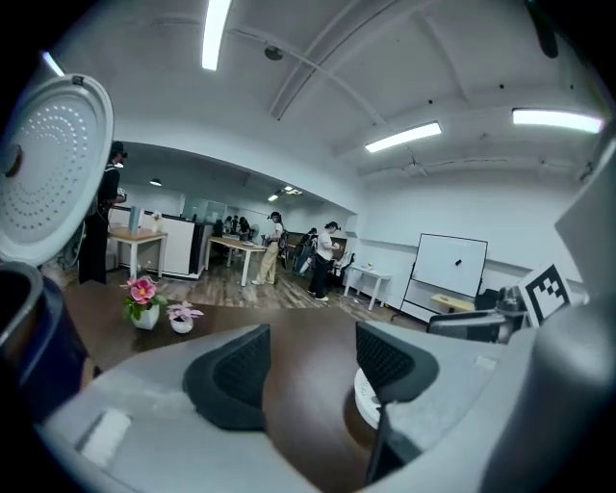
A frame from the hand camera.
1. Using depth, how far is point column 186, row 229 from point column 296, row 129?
about 2.80 metres
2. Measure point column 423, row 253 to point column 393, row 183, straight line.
about 1.82 metres
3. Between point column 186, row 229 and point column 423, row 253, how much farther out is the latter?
about 0.49 metres
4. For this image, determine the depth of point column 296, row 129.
about 2.46 metres
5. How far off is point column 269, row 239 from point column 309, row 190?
about 1.31 metres
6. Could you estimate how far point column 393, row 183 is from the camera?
about 3.04 metres
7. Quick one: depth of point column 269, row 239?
about 2.81 metres
